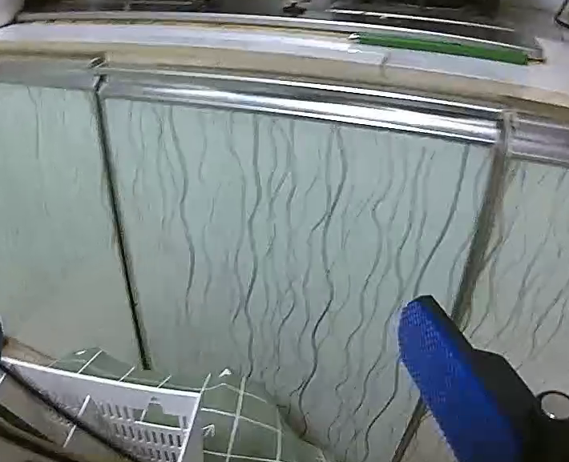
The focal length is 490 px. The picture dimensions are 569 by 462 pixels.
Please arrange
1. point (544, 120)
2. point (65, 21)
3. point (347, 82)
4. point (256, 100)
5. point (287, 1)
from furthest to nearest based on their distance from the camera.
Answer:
point (65, 21) > point (287, 1) > point (256, 100) > point (347, 82) > point (544, 120)

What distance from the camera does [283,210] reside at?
0.543m

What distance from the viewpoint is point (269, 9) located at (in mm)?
567

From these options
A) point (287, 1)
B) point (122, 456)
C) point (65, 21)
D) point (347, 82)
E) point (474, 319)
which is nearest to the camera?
point (122, 456)

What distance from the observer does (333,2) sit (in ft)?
2.011

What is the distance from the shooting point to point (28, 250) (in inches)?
29.94

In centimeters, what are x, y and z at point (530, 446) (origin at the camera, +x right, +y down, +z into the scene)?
(4.3, 3.7, 7.1)

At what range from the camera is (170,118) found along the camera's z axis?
1.723 ft

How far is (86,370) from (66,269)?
0.259 meters

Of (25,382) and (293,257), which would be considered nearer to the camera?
(25,382)

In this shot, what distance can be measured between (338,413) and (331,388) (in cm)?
5.7

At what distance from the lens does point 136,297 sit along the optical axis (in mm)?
716

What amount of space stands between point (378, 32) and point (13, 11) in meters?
0.544

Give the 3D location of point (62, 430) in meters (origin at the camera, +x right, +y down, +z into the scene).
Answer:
(-0.170, 0.167, 0.345)

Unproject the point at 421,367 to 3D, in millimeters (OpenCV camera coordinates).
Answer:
(32, 32, 109)

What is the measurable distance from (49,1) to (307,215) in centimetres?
59.2

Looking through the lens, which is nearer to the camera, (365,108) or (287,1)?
(365,108)

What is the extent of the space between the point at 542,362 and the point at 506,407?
1.743 ft

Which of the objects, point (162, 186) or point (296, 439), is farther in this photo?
point (162, 186)

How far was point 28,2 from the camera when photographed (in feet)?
2.221

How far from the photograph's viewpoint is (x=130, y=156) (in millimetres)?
572

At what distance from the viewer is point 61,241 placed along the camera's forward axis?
711 millimetres

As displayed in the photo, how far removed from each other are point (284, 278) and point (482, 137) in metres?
0.286
